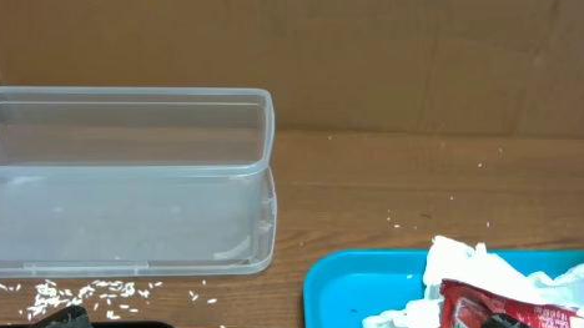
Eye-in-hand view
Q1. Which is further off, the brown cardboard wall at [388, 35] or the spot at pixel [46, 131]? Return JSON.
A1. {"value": "brown cardboard wall at [388, 35]"}

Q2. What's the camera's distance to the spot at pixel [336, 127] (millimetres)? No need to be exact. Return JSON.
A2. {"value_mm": 619}

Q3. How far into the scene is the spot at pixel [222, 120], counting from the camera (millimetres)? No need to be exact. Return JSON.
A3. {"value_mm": 457}

